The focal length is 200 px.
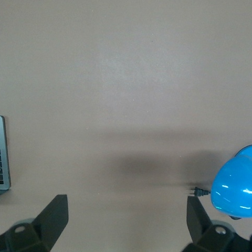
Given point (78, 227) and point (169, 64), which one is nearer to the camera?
point (169, 64)

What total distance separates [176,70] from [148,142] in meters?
0.20

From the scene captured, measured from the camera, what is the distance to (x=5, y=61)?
559 millimetres

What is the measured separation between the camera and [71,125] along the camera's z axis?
568mm

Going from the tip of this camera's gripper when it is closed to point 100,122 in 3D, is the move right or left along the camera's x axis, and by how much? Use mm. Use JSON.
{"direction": "left", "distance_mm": 72}

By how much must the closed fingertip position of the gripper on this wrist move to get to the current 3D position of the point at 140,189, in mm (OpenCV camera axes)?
(39, 120, 413)

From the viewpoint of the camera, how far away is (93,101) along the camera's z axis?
1.815 feet

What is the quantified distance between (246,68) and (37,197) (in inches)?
26.92

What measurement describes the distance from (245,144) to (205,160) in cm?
11.7

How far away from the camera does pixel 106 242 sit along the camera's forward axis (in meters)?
0.61

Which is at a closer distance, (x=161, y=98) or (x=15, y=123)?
(x=161, y=98)

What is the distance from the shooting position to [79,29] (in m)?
0.53

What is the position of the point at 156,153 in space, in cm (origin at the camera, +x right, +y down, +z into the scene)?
(8.4, 7.6, 55.8)

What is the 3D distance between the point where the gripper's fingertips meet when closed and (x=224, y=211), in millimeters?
265

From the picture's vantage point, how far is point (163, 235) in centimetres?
59.1

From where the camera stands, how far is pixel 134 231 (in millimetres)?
597

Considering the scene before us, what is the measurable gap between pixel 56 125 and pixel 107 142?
0.482 feet

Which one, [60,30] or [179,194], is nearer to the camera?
[60,30]

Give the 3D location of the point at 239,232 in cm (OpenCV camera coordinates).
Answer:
(33.5, 31.7, 56.9)

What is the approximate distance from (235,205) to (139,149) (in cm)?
28.6

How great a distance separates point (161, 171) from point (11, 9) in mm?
577

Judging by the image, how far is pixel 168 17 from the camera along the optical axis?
1.660ft

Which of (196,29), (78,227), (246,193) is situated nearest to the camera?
(246,193)

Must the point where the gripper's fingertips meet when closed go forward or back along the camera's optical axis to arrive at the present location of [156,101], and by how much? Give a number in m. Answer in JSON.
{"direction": "forward", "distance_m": 0.374}

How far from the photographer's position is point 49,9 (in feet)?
1.74

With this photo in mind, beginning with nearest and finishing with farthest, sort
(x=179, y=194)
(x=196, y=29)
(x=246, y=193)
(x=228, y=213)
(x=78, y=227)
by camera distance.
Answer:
(x=246, y=193)
(x=228, y=213)
(x=196, y=29)
(x=179, y=194)
(x=78, y=227)

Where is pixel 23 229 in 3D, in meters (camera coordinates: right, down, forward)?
(-0.053, 0.054, 0.109)
